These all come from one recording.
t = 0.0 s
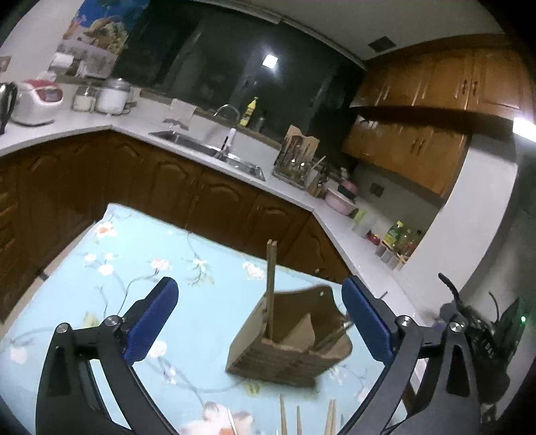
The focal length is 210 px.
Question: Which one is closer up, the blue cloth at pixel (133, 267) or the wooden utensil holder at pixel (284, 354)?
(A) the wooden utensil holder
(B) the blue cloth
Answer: (A) the wooden utensil holder

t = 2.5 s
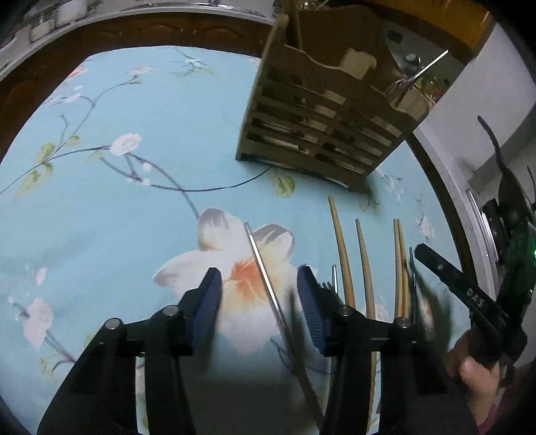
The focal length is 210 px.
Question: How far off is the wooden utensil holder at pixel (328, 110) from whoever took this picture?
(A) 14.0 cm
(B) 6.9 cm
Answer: (A) 14.0 cm

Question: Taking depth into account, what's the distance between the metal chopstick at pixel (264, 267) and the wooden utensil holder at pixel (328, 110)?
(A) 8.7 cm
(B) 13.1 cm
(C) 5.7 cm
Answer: (B) 13.1 cm

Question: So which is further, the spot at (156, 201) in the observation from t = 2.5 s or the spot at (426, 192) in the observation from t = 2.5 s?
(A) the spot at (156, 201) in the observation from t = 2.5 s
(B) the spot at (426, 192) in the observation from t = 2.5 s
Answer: (B) the spot at (426, 192) in the observation from t = 2.5 s

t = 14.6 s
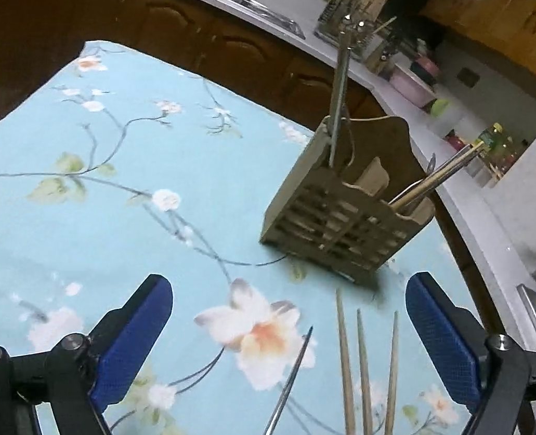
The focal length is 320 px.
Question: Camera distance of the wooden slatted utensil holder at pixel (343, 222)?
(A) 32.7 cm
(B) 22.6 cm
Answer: (A) 32.7 cm

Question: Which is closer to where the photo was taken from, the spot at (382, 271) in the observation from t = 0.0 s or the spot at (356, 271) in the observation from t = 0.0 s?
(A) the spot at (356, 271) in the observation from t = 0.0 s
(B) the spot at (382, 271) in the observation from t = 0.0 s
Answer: (A) the spot at (356, 271) in the observation from t = 0.0 s

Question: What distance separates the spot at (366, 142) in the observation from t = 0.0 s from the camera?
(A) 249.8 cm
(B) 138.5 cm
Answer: (B) 138.5 cm

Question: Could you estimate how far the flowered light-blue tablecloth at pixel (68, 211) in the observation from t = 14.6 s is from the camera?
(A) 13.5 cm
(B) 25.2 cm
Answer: (B) 25.2 cm

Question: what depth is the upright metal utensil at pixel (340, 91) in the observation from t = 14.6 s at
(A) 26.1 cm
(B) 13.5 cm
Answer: (A) 26.1 cm

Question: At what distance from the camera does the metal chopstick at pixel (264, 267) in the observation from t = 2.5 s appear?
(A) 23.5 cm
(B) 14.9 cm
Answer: (B) 14.9 cm

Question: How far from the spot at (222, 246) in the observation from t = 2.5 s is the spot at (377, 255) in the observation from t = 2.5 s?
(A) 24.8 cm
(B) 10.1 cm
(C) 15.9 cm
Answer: (C) 15.9 cm

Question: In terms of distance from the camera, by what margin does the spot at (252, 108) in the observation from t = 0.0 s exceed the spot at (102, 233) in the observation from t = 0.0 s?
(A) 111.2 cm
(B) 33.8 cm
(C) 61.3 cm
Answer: (A) 111.2 cm

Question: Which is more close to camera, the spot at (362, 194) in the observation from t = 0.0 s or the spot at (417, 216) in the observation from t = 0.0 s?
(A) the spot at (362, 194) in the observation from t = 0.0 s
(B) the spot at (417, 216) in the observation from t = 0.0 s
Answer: (B) the spot at (417, 216) in the observation from t = 0.0 s

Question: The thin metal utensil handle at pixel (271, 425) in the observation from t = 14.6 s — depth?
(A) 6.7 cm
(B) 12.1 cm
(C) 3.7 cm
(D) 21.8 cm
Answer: (D) 21.8 cm

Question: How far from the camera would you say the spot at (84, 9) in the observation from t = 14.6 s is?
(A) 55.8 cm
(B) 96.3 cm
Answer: (B) 96.3 cm

